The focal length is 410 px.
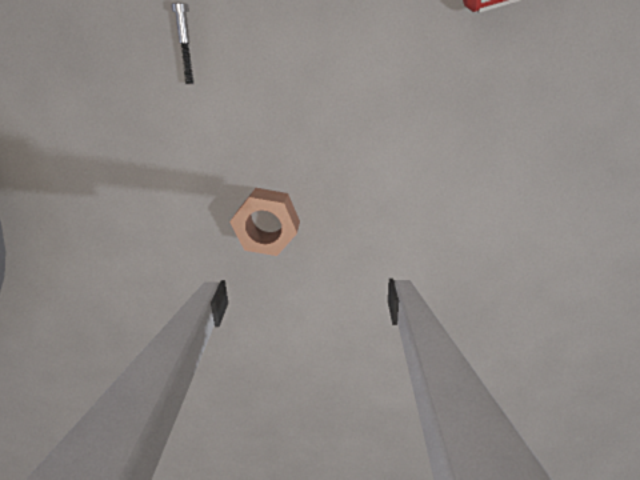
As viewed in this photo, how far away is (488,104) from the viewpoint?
0.208 metres

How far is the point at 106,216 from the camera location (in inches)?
9.77

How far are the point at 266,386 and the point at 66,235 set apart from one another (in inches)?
6.47

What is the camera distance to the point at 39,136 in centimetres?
23.0

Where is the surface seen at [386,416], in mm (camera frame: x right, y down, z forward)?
(49, 131, 305)

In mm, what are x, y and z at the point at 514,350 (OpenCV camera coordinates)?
(130, 74, 272)

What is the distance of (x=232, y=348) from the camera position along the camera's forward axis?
286mm

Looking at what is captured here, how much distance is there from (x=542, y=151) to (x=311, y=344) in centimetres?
18.3

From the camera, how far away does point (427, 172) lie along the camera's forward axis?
225mm

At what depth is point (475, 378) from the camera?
105 millimetres

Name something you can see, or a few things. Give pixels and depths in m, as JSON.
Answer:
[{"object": "nut", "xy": [258, 235], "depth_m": 0.238}, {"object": "bolt", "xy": [184, 39], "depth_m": 0.198}]

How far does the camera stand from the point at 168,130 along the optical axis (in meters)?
0.223

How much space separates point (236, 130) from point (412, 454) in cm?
27.4

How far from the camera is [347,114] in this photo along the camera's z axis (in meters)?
0.214
